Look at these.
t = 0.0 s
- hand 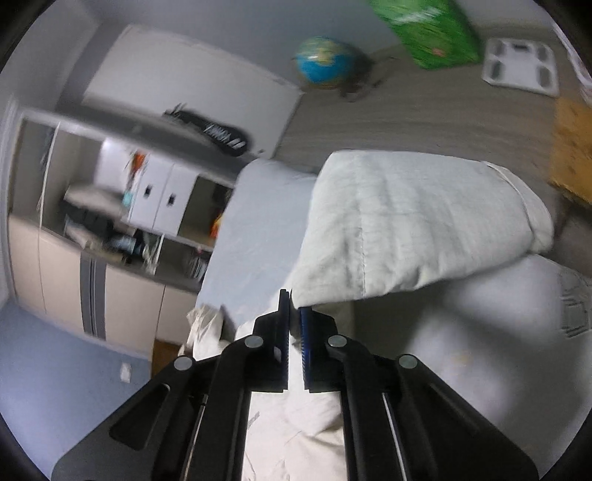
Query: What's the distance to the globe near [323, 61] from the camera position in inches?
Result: 34.4in
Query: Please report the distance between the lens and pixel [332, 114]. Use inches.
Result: 52.8in
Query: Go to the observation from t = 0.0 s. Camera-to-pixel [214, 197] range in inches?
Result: 73.3in
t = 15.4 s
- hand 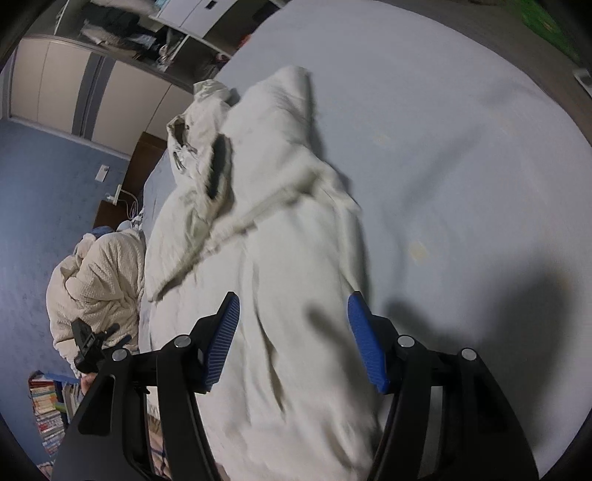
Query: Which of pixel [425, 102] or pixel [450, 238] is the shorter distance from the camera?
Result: pixel [450, 238]
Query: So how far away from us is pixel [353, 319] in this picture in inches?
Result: 4.2in
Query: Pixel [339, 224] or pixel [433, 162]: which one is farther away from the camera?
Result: pixel [339, 224]
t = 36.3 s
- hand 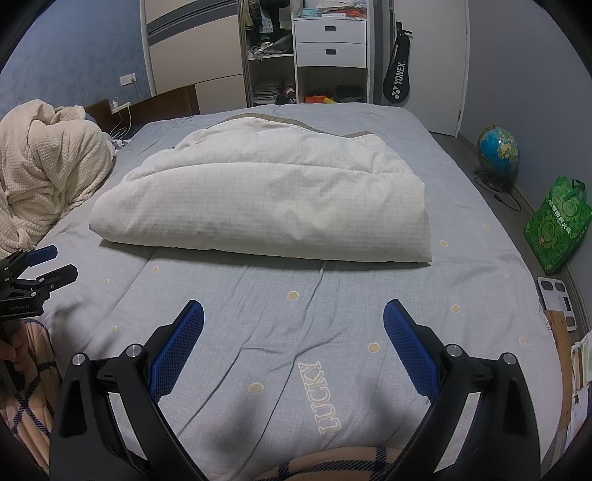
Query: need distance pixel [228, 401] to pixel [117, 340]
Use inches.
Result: 6.7in
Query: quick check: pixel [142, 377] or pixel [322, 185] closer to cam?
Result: pixel [142, 377]
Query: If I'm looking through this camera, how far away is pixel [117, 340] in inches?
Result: 8.0in
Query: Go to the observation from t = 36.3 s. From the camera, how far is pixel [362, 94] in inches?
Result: 60.4in
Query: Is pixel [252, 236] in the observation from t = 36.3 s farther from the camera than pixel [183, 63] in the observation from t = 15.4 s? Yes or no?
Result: no
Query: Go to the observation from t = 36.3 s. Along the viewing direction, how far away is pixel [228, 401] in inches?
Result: 6.5in
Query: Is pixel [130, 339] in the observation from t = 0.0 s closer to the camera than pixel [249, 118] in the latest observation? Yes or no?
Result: no
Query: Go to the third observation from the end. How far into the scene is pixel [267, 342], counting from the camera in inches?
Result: 3.2in
